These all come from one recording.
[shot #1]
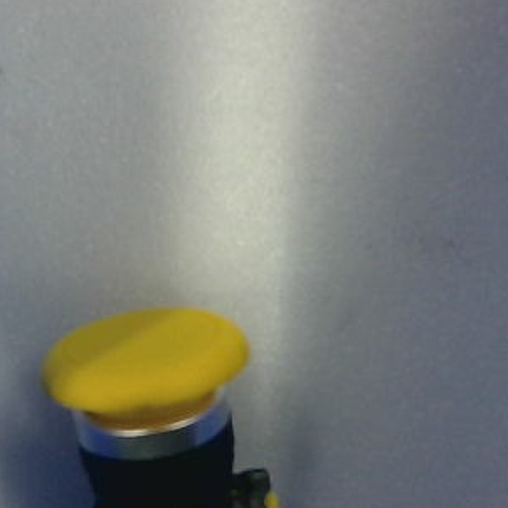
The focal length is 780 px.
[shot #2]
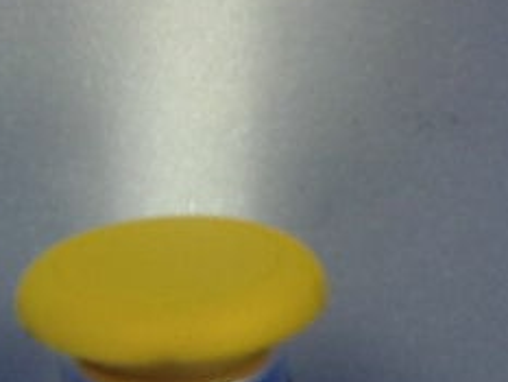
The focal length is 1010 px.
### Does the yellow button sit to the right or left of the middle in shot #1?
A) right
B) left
B)

